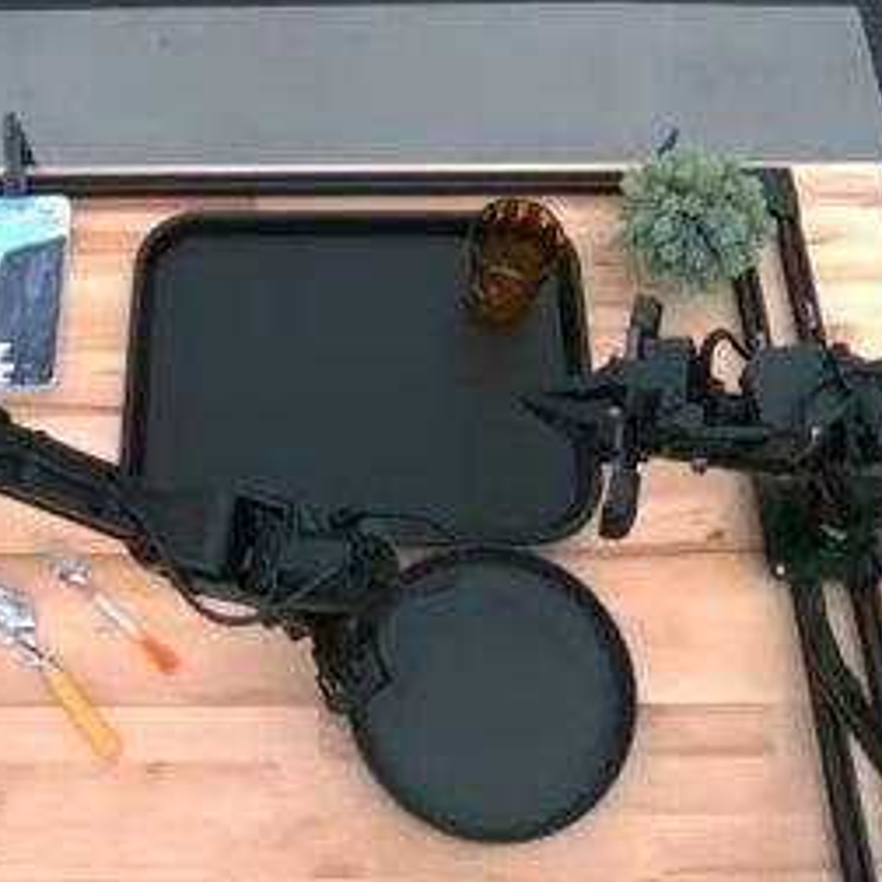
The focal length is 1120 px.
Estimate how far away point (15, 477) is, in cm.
70.0
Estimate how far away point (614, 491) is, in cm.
76.2
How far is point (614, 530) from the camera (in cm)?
77.9
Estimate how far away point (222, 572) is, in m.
0.773
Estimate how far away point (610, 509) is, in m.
0.758
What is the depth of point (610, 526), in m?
0.775
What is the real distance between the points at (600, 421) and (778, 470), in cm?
12.8
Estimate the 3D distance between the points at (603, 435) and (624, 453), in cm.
2.0
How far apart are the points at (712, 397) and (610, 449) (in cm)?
8.0
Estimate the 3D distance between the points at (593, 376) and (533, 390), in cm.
4.4
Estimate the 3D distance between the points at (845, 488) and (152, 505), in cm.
56.4
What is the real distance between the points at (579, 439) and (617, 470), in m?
0.068
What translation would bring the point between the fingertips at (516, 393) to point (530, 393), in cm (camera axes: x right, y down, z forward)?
0.9, 0.0, -1.0
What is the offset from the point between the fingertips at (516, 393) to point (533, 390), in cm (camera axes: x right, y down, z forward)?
1.1, -0.3, -0.9
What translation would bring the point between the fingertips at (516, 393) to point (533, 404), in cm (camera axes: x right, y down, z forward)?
1.1, 0.7, -1.2
